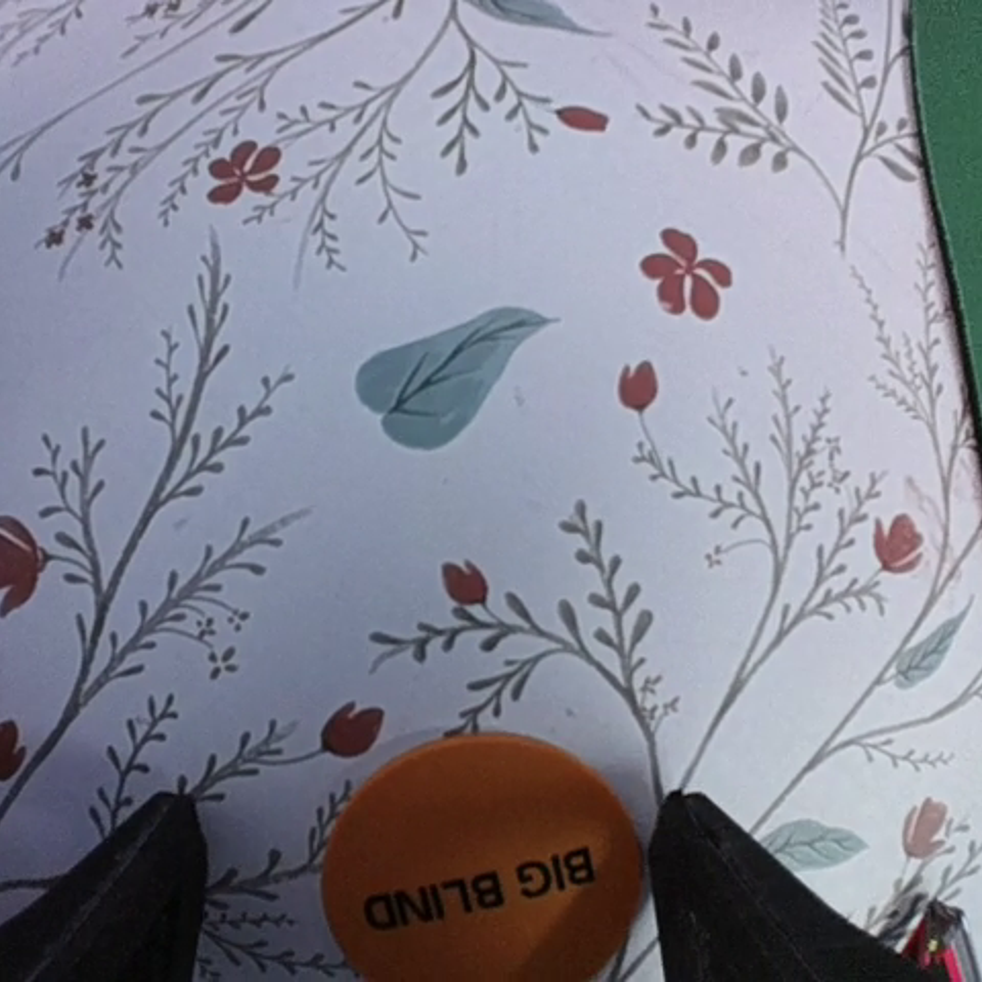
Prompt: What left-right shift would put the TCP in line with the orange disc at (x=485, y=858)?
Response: Right 0.3 inches

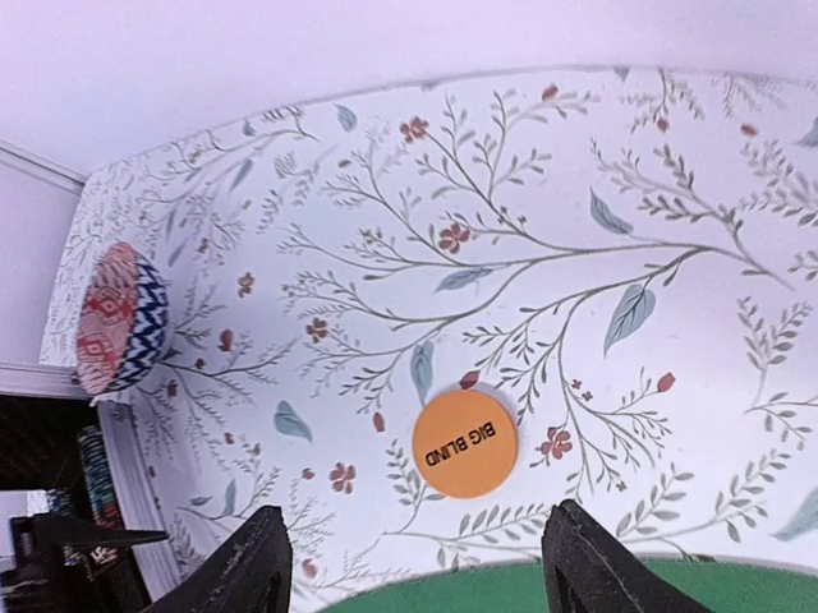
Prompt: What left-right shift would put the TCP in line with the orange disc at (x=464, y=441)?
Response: Right 0.9 inches

